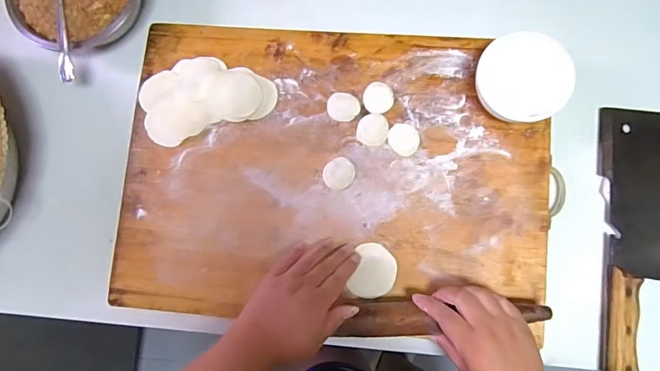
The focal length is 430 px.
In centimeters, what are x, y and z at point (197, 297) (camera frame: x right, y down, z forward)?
(-15.5, 13.1, 49.8)

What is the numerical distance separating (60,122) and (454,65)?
508mm

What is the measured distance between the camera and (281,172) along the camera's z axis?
50.6cm

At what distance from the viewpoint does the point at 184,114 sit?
51.7cm

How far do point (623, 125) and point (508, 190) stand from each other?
0.162 meters

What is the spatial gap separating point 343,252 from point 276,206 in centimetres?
9.6

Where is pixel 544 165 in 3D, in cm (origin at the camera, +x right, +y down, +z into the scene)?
(24.5, -2.3, 48.8)

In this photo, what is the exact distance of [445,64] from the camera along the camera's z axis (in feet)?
1.671

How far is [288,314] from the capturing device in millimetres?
400

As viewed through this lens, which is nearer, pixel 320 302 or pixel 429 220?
pixel 320 302

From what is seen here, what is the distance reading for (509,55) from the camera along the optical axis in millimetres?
450

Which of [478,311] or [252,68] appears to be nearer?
[478,311]

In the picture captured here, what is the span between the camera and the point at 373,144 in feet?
1.626

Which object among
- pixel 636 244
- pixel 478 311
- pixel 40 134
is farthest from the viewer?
pixel 40 134

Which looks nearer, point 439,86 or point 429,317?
point 429,317

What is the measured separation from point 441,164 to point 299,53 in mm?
219

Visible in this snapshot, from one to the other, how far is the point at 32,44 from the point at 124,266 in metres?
0.299

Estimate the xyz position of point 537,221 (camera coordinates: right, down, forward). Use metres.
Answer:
(0.232, 0.041, 0.478)

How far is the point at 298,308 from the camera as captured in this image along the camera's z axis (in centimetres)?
40.6

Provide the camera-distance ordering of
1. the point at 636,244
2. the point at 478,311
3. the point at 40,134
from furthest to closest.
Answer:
the point at 40,134 → the point at 636,244 → the point at 478,311

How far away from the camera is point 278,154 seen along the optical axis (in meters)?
0.509

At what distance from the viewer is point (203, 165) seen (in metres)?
0.514

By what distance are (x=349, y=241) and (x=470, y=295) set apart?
14.3cm
